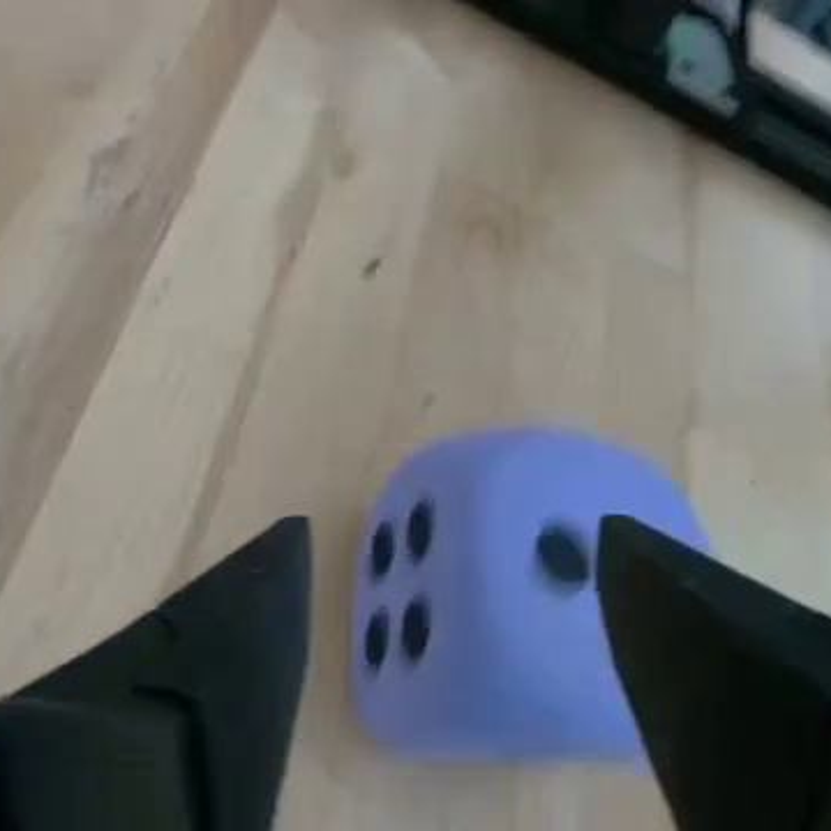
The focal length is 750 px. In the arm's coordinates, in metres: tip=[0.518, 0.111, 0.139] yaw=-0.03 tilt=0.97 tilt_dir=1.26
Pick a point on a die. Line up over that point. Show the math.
Die: at (527, 605)
Going straight down, the gripper lands at: (250, 707)
Gap right in the image ≈ 0.041 m
Gap up in the image ≈ 0.009 m
Image right, in the arm's axes = (cos(yaw), sin(yaw)) = (cos(-0.03), sin(-0.03)) = (1.000, -0.030)
Image up, in the arm's axes = (-sin(yaw), cos(yaw)) = (0.030, 1.000)
Move = gap right × image right + gap up × image up = 0.041 × (1.000, -0.030) + 0.009 × (0.030, 1.000) = (0.041, 0.008) m
Goal = tip + move = (0.518, 0.111) + (0.041, 0.008) = (0.559, 0.119) m
Length of the move = √(0.041² + 0.008²) = 0.042 m
Lined up before the move (within 0.02 m)? 0.042 ≥ 0.02, so no
